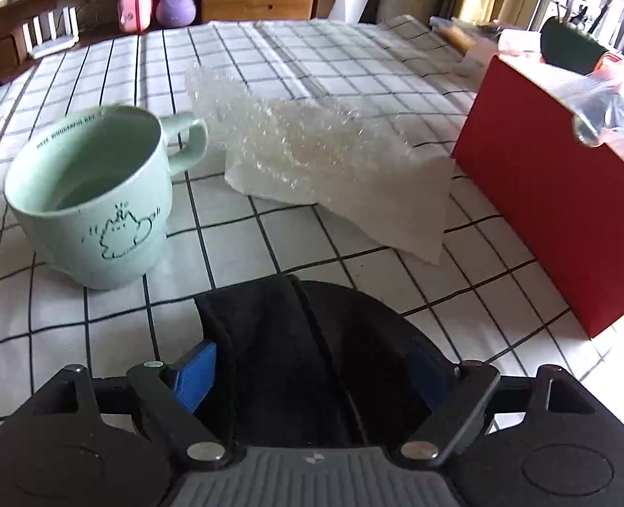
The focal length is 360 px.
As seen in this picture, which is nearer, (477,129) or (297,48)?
(477,129)

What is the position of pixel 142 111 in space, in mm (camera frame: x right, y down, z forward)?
(-89, -75, 166)

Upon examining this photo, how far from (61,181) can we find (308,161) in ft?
0.565

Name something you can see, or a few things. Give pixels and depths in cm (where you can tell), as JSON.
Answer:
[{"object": "pale green mug", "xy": [94, 196]}, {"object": "red box", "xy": [561, 206], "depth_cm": 20.9}, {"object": "black cloth", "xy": [298, 352], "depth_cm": 17.4}, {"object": "table", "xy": [366, 55], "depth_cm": 42.3}]

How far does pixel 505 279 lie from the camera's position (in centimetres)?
22.2

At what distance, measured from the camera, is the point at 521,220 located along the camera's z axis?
24.6 centimetres

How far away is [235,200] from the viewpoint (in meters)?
0.233

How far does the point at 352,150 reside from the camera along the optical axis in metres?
0.281

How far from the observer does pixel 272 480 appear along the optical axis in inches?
1.92

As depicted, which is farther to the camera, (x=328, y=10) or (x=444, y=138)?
(x=328, y=10)

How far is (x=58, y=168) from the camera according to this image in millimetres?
165

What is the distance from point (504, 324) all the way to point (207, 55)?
0.406m

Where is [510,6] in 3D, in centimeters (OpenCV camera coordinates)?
(92.9, -116.2, 122.0)

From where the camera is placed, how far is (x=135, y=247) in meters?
0.157

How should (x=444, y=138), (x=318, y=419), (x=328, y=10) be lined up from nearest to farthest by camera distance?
1. (x=318, y=419)
2. (x=444, y=138)
3. (x=328, y=10)

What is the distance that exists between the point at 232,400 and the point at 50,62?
505 millimetres

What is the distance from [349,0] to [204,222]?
1.631m

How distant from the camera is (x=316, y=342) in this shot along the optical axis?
6.98 inches
